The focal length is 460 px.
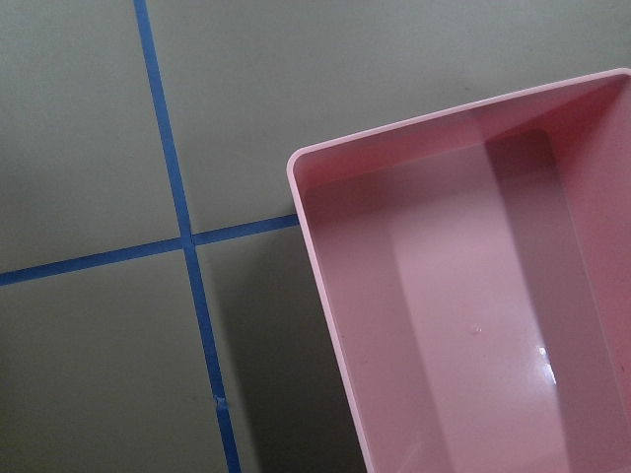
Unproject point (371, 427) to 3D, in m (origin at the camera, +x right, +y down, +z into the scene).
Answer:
(0.045, 0.154, 0.375)

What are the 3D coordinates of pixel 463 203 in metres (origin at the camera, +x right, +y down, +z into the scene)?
(0.125, -0.030, 0.388)

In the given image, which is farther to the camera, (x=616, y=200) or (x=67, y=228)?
(x=67, y=228)

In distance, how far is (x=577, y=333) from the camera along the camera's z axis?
0.386 meters

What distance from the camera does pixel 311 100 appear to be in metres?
0.391

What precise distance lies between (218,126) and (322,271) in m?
0.150

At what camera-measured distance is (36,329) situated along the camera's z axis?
371 mm

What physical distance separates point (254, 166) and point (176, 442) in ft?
0.773

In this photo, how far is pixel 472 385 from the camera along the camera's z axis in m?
0.381

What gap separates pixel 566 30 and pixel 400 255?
0.250 m

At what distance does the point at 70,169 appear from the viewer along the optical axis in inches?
14.89

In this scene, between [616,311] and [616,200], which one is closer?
[616,200]

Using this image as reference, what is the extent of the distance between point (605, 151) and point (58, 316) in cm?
44.6

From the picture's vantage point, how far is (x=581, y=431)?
38.3 cm

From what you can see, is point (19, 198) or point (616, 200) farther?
point (19, 198)

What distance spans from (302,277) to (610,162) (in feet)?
0.825

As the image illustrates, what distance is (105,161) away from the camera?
380 mm

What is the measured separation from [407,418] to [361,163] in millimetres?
211

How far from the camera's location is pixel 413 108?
1.293 ft

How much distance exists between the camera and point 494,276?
15.18 inches

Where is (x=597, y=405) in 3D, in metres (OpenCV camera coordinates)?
(0.237, 0.140, 0.384)
